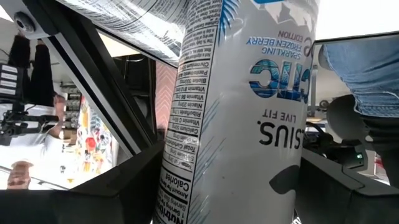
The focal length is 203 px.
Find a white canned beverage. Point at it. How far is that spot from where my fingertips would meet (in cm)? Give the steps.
Where the fingertips would meet: pixel (220, 149), depth ≈ 11.0 cm
White canned beverage: pixel (237, 125), depth ≈ 7.0 cm
Forward = object depth − fingertip depth = 7.0 − 11.0 = -4.0 cm
Right of the fingertips ≈ 0.2 cm
Down from the fingertips ≈ -1.5 cm
Total distance = √(forward² + right² + down²) = √((-4.0)² + 0.2² + (-1.5)²) = 4.3 cm
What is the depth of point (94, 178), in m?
0.07
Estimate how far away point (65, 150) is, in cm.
346.2
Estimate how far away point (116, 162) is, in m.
2.67
